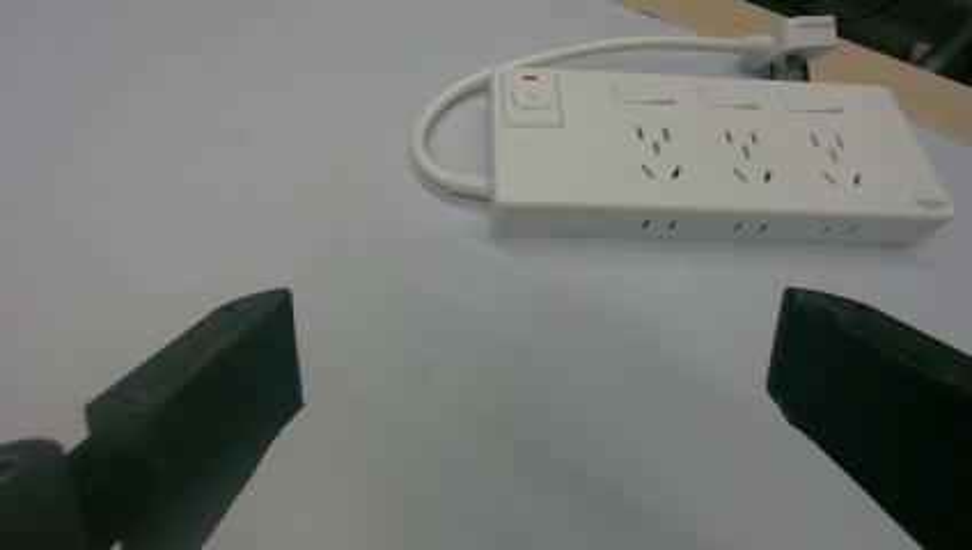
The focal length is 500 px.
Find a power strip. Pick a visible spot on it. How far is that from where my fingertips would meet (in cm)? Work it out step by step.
Where the fingertips would meet: pixel (524, 303), depth: about 11.2 cm
Power strip: pixel (638, 154), depth: about 22.9 cm
Ahead = object depth - fingertip depth = 22.9 - 11.2 = 11.7 cm
Right of the fingertips: about 6.2 cm
Down from the fingertips: about -6.2 cm
Distance = sqrt(ahead^2 + right^2 + down^2) = sqrt(11.7^2 + 6.2^2 + (-6.2)^2) = 14.6 cm
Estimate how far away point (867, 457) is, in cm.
7.4
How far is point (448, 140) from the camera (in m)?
0.257
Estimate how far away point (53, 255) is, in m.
0.211
